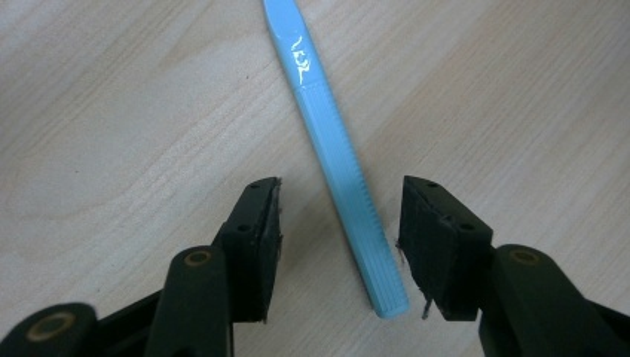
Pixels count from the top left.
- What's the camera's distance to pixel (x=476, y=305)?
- The camera is 0.072 metres from pixel (x=476, y=305).
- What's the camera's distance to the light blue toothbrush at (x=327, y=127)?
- The camera is 0.107 metres from the light blue toothbrush at (x=327, y=127).
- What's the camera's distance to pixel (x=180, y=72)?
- The camera is 0.110 metres from pixel (x=180, y=72).
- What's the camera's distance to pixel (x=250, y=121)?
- The camera is 0.112 metres from pixel (x=250, y=121).
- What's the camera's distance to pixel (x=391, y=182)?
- The camera is 0.117 metres from pixel (x=391, y=182).
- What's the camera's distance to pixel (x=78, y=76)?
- The camera is 0.106 metres from pixel (x=78, y=76).
